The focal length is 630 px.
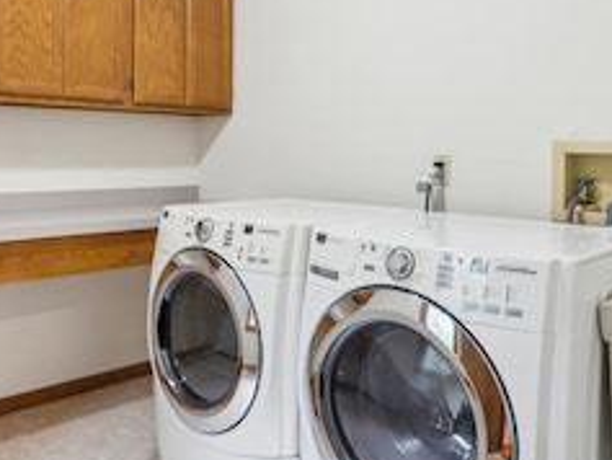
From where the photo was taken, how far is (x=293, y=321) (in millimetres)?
1795

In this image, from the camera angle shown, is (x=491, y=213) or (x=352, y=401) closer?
(x=352, y=401)

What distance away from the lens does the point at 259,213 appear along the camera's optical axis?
2097mm

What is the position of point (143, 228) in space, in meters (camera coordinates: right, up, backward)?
(-0.72, 0.01, -2.68)

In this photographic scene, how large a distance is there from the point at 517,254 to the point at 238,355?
890mm

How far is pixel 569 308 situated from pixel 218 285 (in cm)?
100

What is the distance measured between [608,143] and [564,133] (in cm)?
14

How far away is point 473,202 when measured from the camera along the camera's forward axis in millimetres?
2329

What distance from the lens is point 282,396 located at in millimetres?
1812

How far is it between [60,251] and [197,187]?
1250 mm

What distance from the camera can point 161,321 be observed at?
2.14 metres

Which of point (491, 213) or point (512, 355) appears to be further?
point (491, 213)

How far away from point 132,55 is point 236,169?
81 centimetres

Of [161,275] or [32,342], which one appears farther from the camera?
[32,342]

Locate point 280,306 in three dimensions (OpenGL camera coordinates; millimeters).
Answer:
(-86, -206, -1798)

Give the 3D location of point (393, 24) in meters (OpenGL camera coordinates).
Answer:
(0.34, 0.84, -2.53)

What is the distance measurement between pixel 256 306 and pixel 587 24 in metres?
1.35

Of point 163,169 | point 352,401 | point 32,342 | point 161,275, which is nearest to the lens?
point 352,401

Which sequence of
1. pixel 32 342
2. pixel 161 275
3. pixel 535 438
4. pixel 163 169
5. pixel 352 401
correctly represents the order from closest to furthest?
pixel 535 438 < pixel 352 401 < pixel 161 275 < pixel 32 342 < pixel 163 169

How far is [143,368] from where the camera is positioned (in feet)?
10.9

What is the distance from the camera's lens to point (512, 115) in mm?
2219

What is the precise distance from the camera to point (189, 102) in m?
3.07

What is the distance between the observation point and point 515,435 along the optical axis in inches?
52.7
